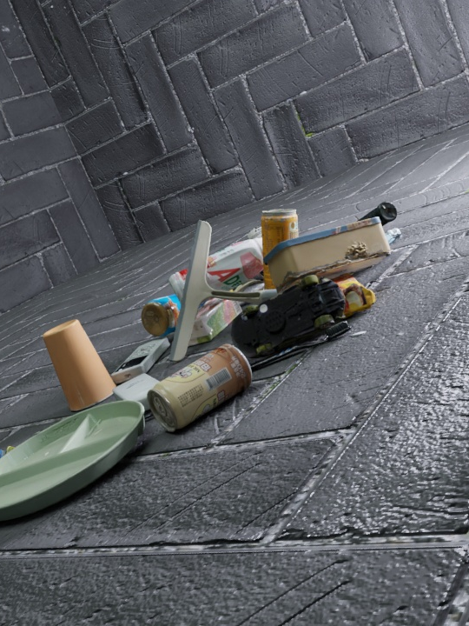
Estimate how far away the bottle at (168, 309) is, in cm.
142.7
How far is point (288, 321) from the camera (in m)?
1.010
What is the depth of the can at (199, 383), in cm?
92.3
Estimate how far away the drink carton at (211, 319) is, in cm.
131.6
